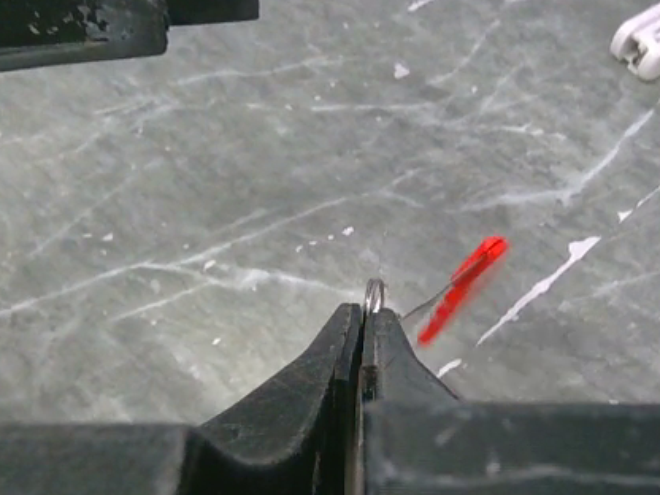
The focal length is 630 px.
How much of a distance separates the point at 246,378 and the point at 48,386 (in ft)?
0.345

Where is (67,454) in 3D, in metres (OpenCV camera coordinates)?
(-0.014, 0.011, 0.035)

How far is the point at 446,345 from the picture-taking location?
330 mm

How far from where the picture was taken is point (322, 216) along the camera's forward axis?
37.9cm

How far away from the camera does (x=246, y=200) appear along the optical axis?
15.42 inches

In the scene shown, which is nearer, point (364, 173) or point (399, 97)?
point (364, 173)

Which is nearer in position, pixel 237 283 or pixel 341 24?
pixel 237 283

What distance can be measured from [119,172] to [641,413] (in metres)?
0.413

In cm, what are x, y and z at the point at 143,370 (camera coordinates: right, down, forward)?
(-9.8, 6.5, 34.2)

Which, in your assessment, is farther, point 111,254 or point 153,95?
point 153,95

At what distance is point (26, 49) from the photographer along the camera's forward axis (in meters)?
0.152

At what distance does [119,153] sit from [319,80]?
14.2 centimetres

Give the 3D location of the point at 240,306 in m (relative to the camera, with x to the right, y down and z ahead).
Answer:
(-0.049, 0.033, 0.354)

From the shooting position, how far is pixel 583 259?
34.6 centimetres

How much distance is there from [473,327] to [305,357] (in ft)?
0.784

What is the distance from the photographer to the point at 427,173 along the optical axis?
0.388 meters

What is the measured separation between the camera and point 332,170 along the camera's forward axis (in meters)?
0.397

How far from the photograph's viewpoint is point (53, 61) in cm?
15.2

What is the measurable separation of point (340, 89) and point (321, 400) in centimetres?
36.7

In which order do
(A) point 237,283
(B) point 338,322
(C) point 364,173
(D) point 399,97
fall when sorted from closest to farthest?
(B) point 338,322, (A) point 237,283, (C) point 364,173, (D) point 399,97

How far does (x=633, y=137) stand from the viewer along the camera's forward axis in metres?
0.386

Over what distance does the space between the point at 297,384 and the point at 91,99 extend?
1.340 feet

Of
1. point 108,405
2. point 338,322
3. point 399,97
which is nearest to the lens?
point 338,322
